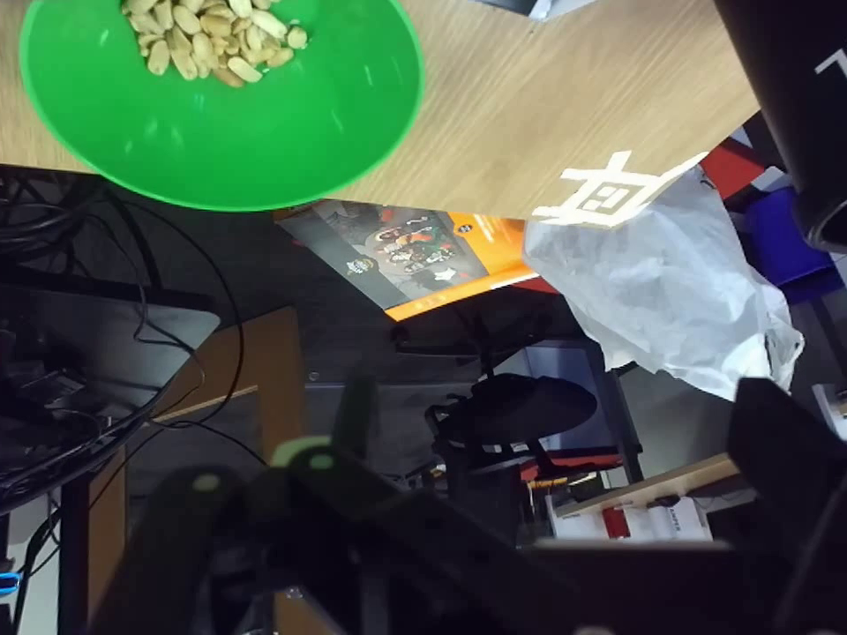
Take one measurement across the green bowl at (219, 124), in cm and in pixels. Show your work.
Real span ≈ 15.5 cm
Edges: (33, 105), (419, 105)
Apparent span = 419 - 33 = 386 px
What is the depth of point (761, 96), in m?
0.284
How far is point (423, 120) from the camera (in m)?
0.405
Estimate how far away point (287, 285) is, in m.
2.080
